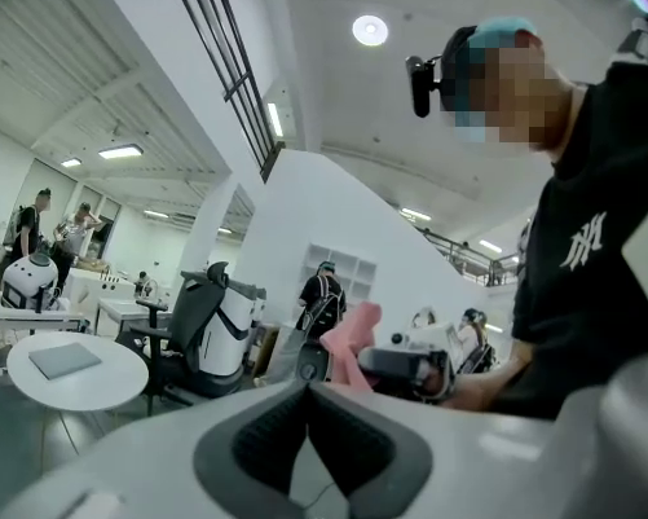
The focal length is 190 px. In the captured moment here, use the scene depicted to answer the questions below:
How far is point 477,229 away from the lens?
6922mm

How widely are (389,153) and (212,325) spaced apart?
6.48 m

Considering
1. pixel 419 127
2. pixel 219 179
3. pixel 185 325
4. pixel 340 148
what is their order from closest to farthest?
pixel 185 325
pixel 219 179
pixel 419 127
pixel 340 148

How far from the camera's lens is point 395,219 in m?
3.29

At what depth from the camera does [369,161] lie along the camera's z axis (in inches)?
245.08

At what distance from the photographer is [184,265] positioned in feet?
6.74

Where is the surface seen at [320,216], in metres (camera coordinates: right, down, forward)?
(-0.057, -0.702, 3.189)

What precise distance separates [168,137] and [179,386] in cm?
318.4

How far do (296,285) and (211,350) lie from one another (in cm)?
155.6

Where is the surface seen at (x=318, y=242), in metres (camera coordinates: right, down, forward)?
(-0.077, -0.264, 3.039)

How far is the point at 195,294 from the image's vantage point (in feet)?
4.82

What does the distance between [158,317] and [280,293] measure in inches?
64.38

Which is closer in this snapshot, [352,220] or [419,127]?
[352,220]

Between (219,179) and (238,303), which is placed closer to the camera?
(238,303)

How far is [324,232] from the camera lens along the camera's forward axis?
3.10 meters

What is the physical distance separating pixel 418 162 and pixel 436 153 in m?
0.67

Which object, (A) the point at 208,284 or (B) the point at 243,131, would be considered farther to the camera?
(B) the point at 243,131

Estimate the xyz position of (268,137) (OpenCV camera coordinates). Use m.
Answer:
(-1.006, -2.366, 3.399)

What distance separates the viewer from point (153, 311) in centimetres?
119.5

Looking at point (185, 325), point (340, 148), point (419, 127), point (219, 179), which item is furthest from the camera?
point (340, 148)

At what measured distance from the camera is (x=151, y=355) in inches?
30.95

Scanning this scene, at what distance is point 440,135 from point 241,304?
5.99 metres

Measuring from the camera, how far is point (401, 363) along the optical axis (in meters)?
0.18
